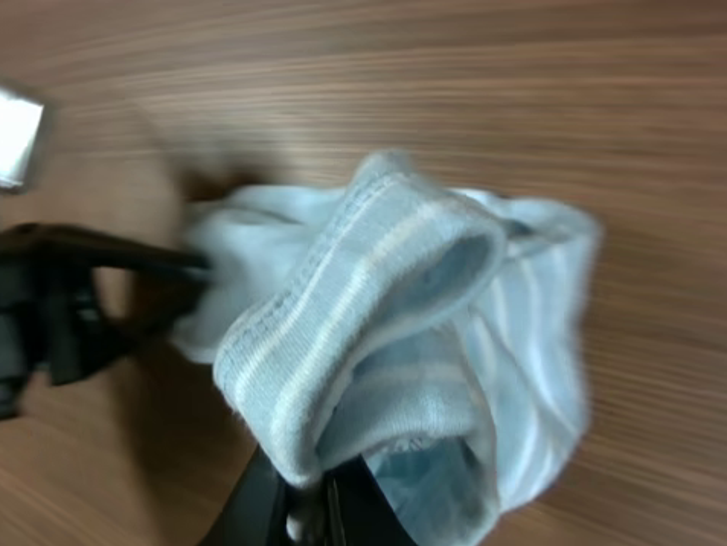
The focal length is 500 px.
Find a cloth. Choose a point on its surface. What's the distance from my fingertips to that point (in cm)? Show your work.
Where the fingertips would meet: at (314, 455), depth ≈ 9.5 cm
Cloth: at (339, 260), depth ≈ 8.0 cm
Forward = object depth - fingertip depth = 8.0 - 9.5 = -1.5 cm
Right of the fingertips ≈ 0.4 cm
Down from the fingertips ≈ -3.7 cm
Distance = √(forward² + right² + down²) = √((-1.5)² + 0.4² + (-3.7)²) = 4.0 cm
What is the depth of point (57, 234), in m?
0.219
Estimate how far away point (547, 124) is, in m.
0.180
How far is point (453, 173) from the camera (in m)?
0.198
